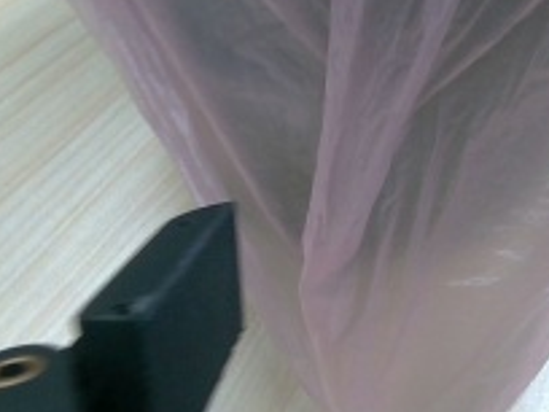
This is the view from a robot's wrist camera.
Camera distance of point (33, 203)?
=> 23.5 cm
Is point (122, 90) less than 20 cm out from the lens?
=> no
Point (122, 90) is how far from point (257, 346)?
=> 13.5 cm
